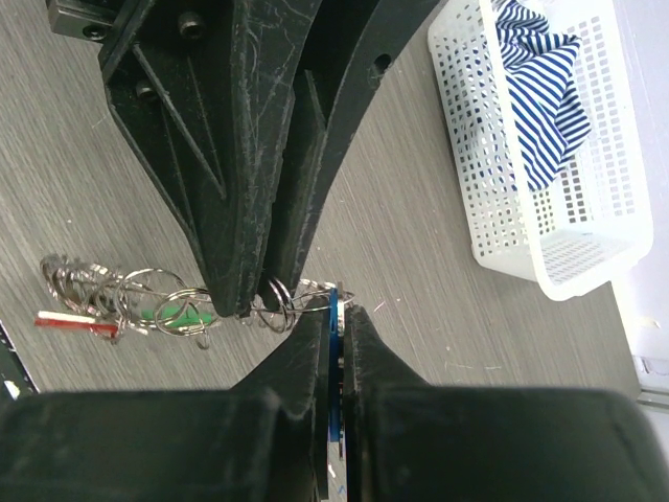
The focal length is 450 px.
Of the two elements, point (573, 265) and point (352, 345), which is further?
point (573, 265)

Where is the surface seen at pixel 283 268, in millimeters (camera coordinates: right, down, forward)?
(-15, 5, 138)

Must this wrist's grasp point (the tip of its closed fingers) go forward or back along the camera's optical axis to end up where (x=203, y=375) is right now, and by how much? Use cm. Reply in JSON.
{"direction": "forward", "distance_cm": 18.8}

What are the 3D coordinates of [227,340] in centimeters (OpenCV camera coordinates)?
(-8.2, 6.9, 35.0)

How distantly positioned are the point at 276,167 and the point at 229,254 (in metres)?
0.030

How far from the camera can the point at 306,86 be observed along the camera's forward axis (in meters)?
0.122

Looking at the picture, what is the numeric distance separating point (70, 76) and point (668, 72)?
673 millimetres

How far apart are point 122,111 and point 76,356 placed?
0.715ft

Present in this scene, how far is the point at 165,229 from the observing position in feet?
1.087

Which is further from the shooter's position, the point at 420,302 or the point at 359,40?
the point at 420,302

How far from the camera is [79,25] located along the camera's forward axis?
0.126 metres

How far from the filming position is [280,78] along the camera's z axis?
10.8cm

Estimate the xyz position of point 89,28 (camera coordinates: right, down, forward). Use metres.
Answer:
(-0.069, -0.063, 0.129)

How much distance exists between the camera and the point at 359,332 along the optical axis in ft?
0.363

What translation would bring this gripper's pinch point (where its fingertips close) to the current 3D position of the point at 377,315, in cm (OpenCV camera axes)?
(4.0, 4.2, 28.3)

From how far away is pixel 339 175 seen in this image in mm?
420

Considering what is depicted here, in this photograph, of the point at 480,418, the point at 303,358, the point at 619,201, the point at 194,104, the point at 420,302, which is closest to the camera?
the point at 480,418

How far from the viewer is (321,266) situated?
0.402m

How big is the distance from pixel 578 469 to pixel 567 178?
25.77 inches

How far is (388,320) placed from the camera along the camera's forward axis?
1.439 feet

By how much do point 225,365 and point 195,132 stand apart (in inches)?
10.06

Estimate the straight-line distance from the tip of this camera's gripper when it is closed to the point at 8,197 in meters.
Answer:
0.246

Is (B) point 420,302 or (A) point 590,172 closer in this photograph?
(B) point 420,302

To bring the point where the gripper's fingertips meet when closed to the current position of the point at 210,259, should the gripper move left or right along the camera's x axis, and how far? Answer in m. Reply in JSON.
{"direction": "left", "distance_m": 0.039}

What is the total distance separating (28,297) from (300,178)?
24.0 cm

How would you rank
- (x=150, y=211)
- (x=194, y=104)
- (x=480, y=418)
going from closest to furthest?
(x=480, y=418) < (x=194, y=104) < (x=150, y=211)

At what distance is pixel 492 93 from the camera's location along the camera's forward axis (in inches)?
16.23
